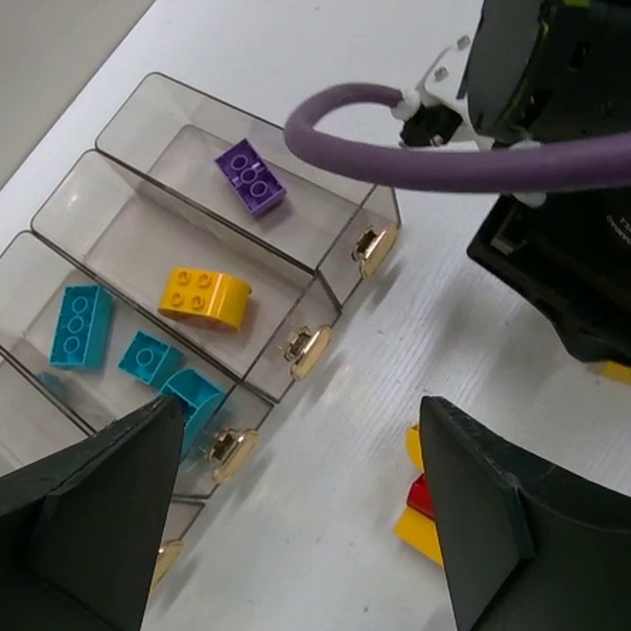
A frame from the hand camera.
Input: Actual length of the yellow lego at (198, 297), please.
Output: 0.057 m
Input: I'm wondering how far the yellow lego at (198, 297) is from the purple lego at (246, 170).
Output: 0.115 m
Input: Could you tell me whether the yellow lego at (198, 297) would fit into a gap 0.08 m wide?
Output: yes
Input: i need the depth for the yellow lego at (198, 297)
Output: 0.371 m
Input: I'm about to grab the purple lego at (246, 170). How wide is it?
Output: 0.029 m
